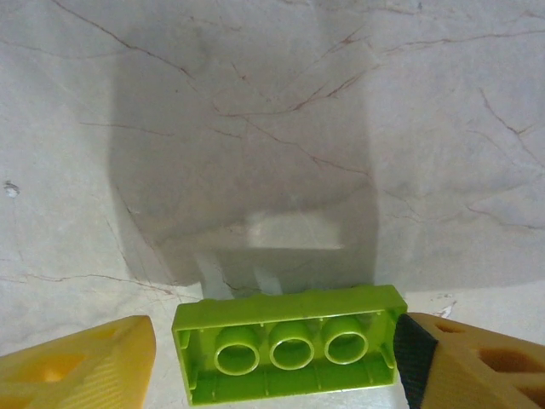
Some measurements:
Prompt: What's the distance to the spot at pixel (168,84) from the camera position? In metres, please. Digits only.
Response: 0.082

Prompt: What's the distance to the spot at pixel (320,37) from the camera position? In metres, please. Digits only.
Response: 0.077

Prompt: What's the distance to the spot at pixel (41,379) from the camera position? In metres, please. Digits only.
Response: 0.070

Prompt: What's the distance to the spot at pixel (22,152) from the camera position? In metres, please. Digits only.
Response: 0.091

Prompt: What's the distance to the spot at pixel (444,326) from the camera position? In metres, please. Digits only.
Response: 0.080

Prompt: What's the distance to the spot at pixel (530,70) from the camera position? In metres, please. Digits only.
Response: 0.078

